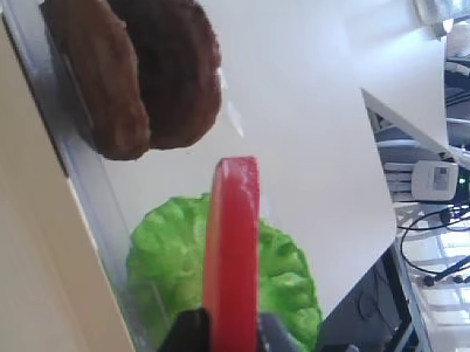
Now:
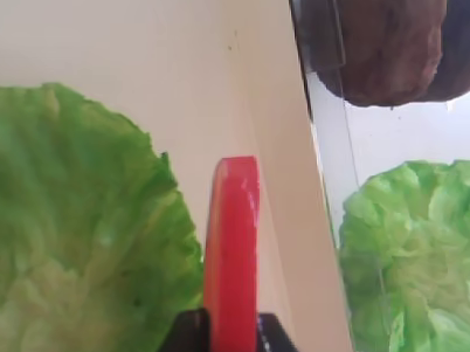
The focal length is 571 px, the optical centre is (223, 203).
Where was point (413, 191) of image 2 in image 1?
[180, 221]
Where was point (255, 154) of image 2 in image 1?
[26, 212]
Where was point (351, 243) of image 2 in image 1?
[139, 271]
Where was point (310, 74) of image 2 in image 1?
[69, 137]
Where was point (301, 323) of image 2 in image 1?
[94, 348]
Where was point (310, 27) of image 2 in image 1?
[63, 98]
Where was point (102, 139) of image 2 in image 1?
out of view
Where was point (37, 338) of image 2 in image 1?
out of view
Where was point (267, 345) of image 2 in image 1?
on the gripper
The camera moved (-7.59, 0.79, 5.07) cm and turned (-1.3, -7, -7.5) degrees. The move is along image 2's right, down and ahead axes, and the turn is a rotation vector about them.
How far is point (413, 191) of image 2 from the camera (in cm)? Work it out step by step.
In image 1: (180, 221)
Lens distortion: small
Without the rotation = (180, 221) rotated by (1.3, 7, 7.5) degrees = (249, 207)
Parallax in x = 249 − 413 = -164 px
Pixels from centre = 249 − 223 = 26 px
Depth = (focal length × move right − pixels from centre × move ahead) / parallax = (571 × (-7.59) − 26 × 5.07) / (-164) = (-4333.89 − 131.82) / (-164) = -4465.71 / (-164) = 27.2 cm
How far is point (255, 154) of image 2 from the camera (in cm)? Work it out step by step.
In image 1: (26, 212)
Lens distortion: small
Without the rotation = (26, 212) rotated by (1.3, 7, 7.5) degrees = (102, 179)
Parallax in x = 102 − 255 = -153 px
Pixels from centre = 102 − 223 = -121 px
Depth = (focal length × move right − pixels from centre × move ahead) / parallax = (571 × (-7.59) − (-121) × 5.07) / (-153) = (-4333.89 − (-613.47)) / (-153) = -3720.42 / (-153) = 24.3 cm
